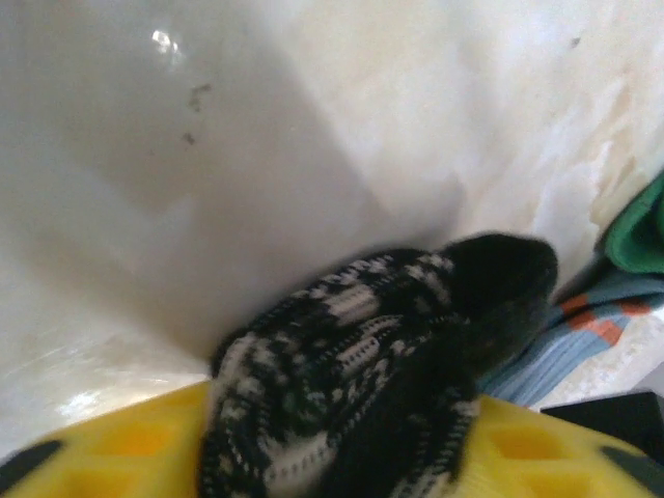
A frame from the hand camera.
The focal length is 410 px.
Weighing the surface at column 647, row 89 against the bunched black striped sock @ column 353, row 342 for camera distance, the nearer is the bunched black striped sock @ column 353, row 342.
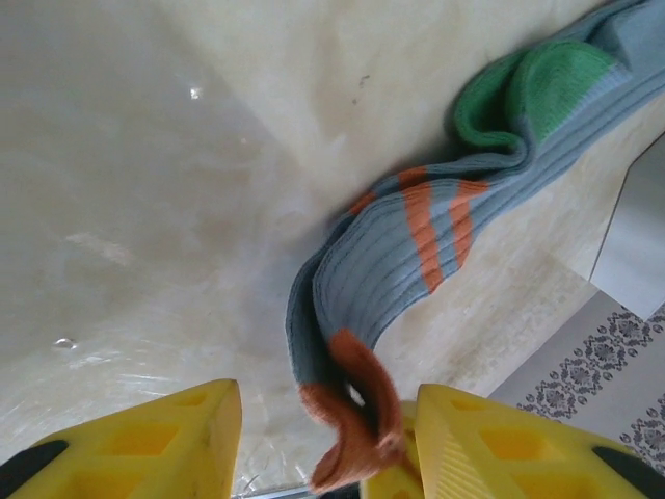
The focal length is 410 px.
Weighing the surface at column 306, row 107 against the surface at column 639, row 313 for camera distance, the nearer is the surface at column 306, row 107.
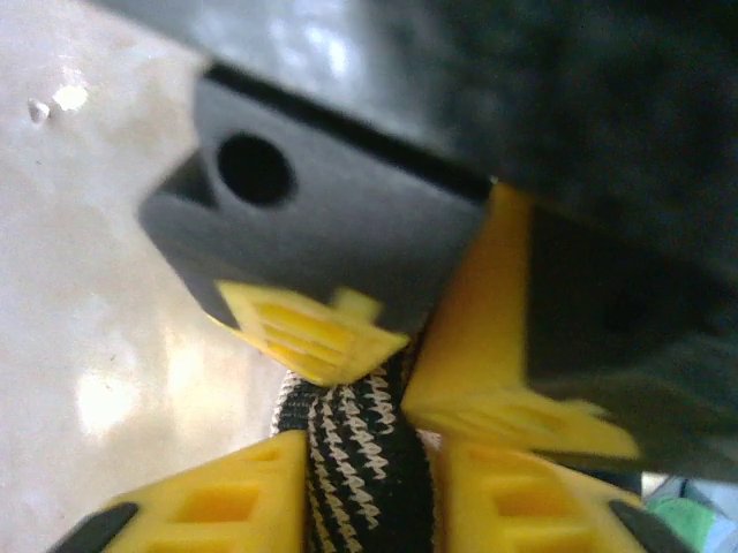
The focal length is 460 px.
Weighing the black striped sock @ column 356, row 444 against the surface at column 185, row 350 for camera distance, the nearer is the black striped sock @ column 356, row 444.
